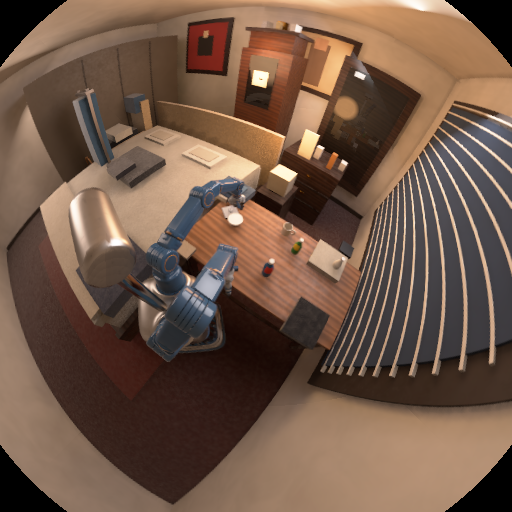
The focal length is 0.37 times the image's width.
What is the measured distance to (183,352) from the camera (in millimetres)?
1486

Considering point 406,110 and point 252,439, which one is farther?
point 406,110

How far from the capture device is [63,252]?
3.659 ft

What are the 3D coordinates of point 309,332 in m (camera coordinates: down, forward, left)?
(0.474, 1.091, -0.331)

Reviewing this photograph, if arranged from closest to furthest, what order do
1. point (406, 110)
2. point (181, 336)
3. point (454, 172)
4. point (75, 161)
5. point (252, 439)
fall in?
point (181, 336)
point (454, 172)
point (252, 439)
point (406, 110)
point (75, 161)

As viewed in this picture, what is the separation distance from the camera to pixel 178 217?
0.766m

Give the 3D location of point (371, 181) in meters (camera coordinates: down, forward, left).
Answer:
(-1.074, 2.272, -1.665)

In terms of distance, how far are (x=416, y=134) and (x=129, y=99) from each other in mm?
3932

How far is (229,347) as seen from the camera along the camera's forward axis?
169.1 centimetres

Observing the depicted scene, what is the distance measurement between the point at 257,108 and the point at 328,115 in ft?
3.026

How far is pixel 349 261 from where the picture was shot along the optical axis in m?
2.228

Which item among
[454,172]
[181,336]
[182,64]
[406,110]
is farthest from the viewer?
[182,64]

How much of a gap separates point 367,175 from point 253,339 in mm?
2543

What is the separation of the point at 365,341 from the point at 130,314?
1820 millimetres

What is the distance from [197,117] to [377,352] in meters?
3.004

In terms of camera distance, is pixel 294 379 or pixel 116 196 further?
pixel 116 196

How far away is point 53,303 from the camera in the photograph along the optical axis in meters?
1.429

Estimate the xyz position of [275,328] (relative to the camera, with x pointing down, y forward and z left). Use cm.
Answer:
(65.2, 163.5, -17.5)

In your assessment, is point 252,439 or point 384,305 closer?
point 384,305

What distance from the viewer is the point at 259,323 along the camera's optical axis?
185.0 centimetres

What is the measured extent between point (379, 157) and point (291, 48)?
170.5 cm

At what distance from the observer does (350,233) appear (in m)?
2.641

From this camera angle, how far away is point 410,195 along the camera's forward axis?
1200 millimetres
